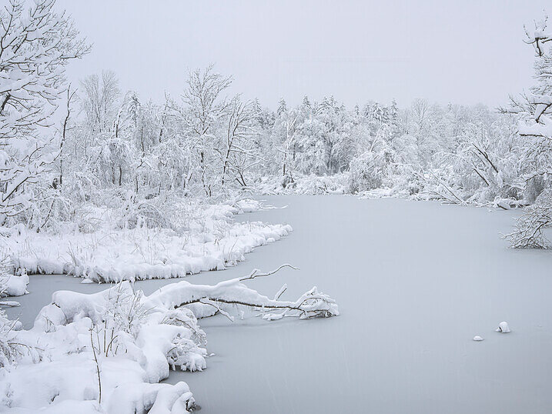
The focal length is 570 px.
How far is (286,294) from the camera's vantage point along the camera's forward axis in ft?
30.0

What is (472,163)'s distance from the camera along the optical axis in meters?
28.3

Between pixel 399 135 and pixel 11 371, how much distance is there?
58992 millimetres

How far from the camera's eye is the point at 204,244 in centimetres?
1303

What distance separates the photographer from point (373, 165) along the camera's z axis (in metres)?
45.2

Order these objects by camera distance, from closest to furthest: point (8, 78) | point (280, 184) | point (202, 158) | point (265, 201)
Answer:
point (8, 78) < point (202, 158) < point (265, 201) < point (280, 184)

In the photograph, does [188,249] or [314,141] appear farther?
[314,141]

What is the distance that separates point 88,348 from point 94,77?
133ft

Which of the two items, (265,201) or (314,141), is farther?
(314,141)

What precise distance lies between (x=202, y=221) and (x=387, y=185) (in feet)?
104

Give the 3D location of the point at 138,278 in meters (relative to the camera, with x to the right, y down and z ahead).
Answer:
(-2.40, 1.27, 10.35)

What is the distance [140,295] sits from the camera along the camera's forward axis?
6.14 meters

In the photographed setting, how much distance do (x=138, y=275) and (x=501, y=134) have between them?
86.0ft

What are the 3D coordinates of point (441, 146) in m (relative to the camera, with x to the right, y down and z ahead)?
(18.85, -6.90, 63.63)

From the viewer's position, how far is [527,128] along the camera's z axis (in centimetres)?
438

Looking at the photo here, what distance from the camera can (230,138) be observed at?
26799mm

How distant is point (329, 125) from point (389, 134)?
26.3ft

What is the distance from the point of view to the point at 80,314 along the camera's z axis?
238 inches

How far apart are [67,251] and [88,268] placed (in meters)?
1.44

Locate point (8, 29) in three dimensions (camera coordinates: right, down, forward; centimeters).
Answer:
(-214, -143, 482)

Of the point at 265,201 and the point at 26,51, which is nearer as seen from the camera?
the point at 26,51

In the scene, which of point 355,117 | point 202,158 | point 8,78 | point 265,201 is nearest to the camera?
point 8,78

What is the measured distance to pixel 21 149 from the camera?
6.12m
